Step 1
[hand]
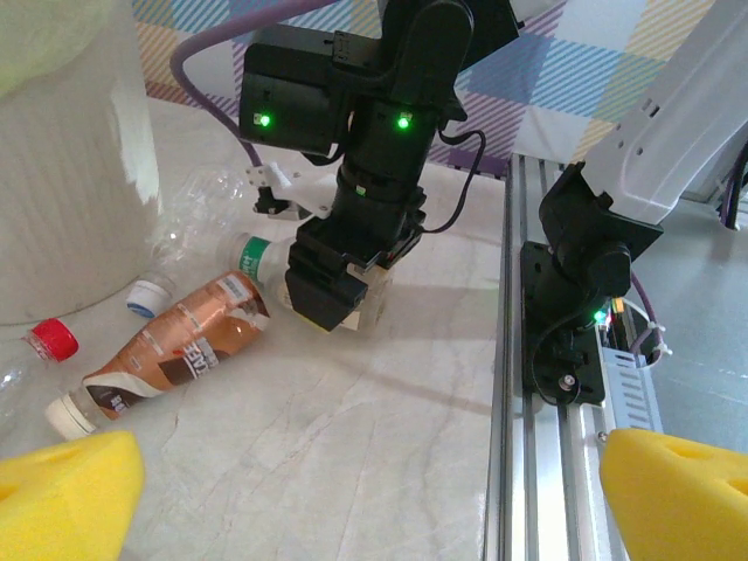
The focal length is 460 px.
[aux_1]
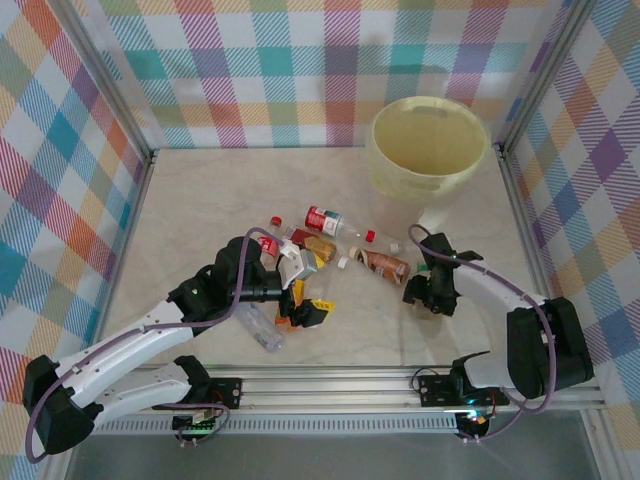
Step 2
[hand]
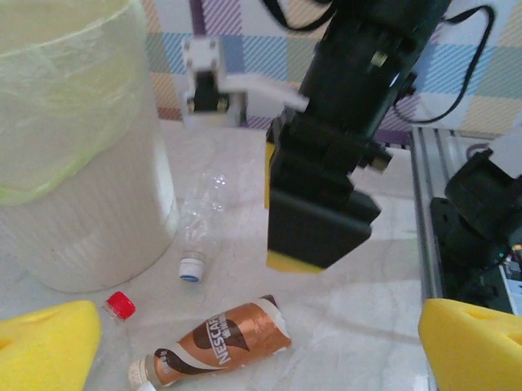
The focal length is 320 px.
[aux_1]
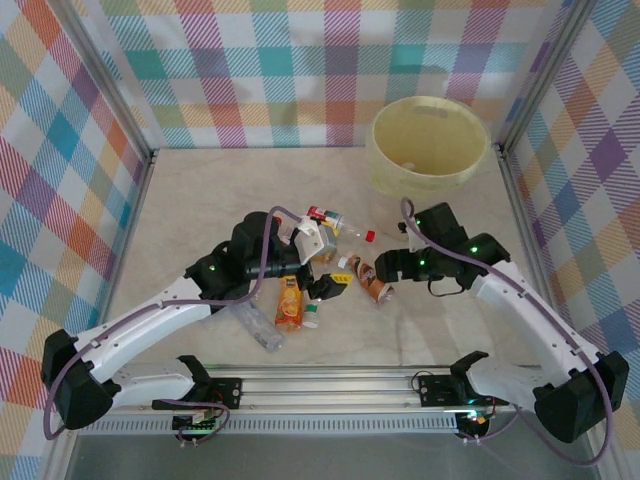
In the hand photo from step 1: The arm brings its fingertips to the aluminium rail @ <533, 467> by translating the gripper 12.7 centimeters right, 20.9 centimeters down and 18.3 centimeters forward.
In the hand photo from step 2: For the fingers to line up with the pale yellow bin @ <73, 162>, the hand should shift 15.5 centimeters left.
